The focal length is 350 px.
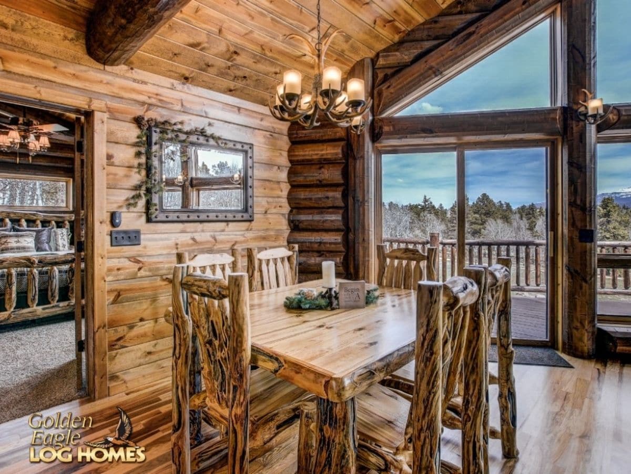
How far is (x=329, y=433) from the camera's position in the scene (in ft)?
4.23

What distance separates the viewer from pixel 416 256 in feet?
9.06

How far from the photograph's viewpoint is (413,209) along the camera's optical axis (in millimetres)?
3955

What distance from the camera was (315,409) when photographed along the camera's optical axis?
4.86 feet

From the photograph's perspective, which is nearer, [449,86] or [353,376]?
[353,376]

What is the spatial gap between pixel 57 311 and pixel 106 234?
3089mm

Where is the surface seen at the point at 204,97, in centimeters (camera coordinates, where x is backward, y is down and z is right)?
(-326, -132, -104)

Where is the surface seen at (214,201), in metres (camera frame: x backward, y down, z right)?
(-3.36, -0.35, -0.98)

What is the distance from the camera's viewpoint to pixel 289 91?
1988 millimetres

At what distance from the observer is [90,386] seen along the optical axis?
2609mm

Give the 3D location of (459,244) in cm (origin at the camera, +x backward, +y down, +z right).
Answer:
(-383, 8, 160)

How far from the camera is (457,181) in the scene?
12.4 ft

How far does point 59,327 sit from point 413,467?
5078 millimetres

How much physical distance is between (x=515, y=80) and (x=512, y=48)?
0.37 metres

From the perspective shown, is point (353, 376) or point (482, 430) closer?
point (353, 376)

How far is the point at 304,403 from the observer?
1.50 metres

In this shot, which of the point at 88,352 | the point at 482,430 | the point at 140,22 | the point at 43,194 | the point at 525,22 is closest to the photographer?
the point at 482,430

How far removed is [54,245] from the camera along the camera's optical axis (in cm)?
571

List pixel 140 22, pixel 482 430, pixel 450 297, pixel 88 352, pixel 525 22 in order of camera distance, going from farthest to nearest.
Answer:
pixel 525 22
pixel 88 352
pixel 140 22
pixel 482 430
pixel 450 297

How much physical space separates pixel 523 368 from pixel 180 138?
371 centimetres

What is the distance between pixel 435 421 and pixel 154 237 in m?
2.60

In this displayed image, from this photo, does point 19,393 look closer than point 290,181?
Yes

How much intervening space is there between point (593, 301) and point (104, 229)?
445cm
